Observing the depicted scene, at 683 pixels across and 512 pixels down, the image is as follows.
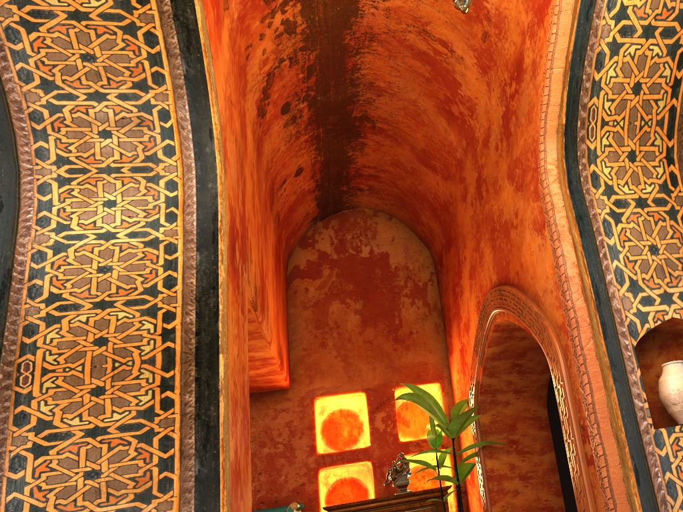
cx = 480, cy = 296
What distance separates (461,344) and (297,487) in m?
2.59

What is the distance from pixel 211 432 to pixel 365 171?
5.06 m

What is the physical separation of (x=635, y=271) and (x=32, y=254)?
3.40 meters

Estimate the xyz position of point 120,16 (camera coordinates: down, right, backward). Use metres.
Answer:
(-1.43, -1.85, -2.90)

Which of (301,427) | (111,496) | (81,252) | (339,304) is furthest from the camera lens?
(339,304)

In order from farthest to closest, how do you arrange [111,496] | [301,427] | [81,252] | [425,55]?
[301,427] → [425,55] → [81,252] → [111,496]

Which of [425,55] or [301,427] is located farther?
[301,427]

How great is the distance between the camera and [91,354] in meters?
2.83

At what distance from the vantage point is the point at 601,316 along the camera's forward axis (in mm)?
3512

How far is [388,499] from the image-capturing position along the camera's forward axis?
6.40 metres

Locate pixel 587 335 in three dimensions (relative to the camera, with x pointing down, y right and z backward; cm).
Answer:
(23, 67, -346)

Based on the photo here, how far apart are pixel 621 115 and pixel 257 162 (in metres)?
3.10

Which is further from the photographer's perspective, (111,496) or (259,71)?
(259,71)

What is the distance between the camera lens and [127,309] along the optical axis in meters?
2.93

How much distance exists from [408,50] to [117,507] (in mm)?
4356

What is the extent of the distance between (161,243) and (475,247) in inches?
132

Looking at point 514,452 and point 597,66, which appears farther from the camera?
point 514,452

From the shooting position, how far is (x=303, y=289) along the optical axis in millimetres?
7642

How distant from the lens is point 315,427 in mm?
7108

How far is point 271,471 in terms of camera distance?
6814 millimetres

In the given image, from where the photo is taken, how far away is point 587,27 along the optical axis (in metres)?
3.54

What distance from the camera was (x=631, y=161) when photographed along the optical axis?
3946mm

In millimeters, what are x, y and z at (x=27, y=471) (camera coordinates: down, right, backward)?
(802, -2053, -2604)
